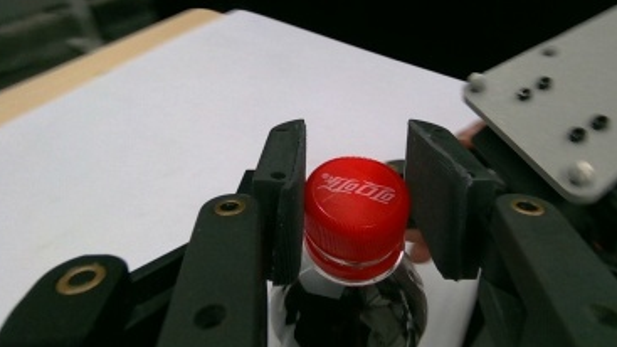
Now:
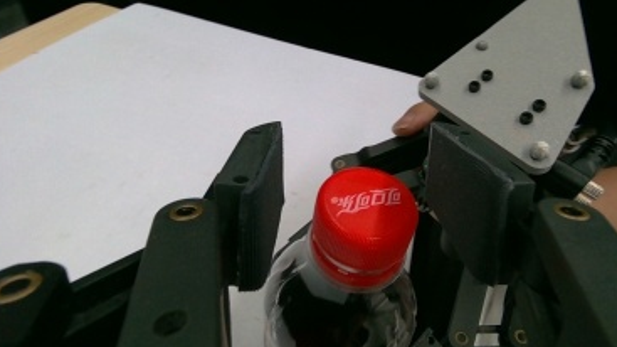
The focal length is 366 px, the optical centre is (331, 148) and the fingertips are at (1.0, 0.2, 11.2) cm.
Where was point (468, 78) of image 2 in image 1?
[521, 84]
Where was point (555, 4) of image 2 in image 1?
out of view
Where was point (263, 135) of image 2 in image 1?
[290, 132]
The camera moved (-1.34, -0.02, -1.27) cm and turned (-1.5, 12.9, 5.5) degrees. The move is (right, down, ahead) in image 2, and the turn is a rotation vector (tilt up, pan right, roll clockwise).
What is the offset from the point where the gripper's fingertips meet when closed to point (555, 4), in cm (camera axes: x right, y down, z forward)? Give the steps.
In image 1: out of view, so can't triangulate
Estimated depth ≈ 16.2 cm
Right of the camera ≈ 10.0 cm
Down from the camera ≈ -6.5 cm
Offset = (right, down, depth) - fingertips = (10.0, -6.5, 16.2) - (1.0, 0.2, 11.2) = (9.0, -6.7, 5.0) cm
Would closing now pinch that exact spot? no
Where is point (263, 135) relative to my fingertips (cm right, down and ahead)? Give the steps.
In image 1: (290, 132)
Lens distortion: small
With the camera's turn undone = (290, 132) rotated by (1.5, -12.9, -5.5) degrees = (201, 130)
Shift in x = 201 - 263 = -62 px
Pixels from centre = 201 - 331 = -130 px
Depth = (focal length * move right - pixels from centre * move ahead) / shift = (366 * (-1.34) - (-130) * (-1.27)) / (-62) = (-490.44 - 165.1) / (-62) = -655.54 / (-62) = 10.6 cm
Right of the camera = (x - centre x) * depth / focal length = (263 - 331) * 10.6 / 366 = -2.0 cm
Down from the camera = (y - centre y) * depth / focal length = (135 - 148) * 10.6 / 366 = -0.4 cm
Offset = (right, down, depth) - fingertips = (-2.0, -0.4, 10.6) - (1.0, 0.2, 11.2) = (-3.0, -0.6, -0.6) cm
Would closing now pinch that exact spot? maybe
